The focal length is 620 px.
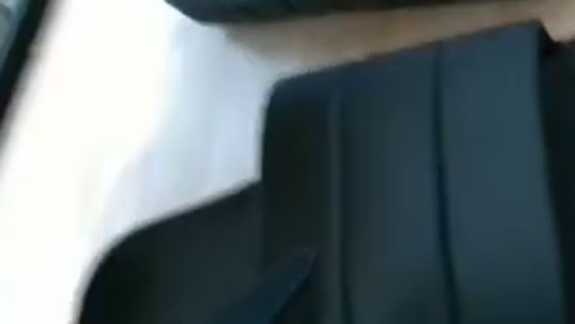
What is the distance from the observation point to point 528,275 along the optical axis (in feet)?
0.393

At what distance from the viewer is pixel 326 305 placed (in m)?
0.144

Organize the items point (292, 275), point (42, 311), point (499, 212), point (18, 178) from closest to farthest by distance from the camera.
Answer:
1. point (292, 275)
2. point (499, 212)
3. point (42, 311)
4. point (18, 178)

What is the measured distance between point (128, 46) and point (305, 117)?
0.255m

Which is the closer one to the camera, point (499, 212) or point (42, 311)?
point (499, 212)

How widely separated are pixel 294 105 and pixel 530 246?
0.078m

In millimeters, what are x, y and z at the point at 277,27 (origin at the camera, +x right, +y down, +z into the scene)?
(-3, -62, 294)

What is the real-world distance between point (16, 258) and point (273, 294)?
0.357m

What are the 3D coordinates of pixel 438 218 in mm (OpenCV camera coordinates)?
(33, 12, 133)

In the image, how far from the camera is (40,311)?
1.184 ft

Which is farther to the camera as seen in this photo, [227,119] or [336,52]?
[227,119]

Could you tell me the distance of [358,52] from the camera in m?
0.247

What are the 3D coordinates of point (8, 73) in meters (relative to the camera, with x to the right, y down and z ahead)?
(-0.206, -0.067, 0.518)

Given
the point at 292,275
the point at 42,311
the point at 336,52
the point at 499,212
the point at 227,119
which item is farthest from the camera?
the point at 42,311

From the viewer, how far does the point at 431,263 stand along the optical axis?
0.428ft

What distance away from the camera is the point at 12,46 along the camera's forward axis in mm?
517

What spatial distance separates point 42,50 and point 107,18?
90mm

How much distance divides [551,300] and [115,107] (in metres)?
0.309

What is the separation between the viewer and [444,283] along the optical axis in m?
0.128

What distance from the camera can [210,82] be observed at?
31.8 centimetres

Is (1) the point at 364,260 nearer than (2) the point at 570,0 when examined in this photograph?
Yes

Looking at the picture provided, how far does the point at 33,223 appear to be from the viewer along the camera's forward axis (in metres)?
0.406
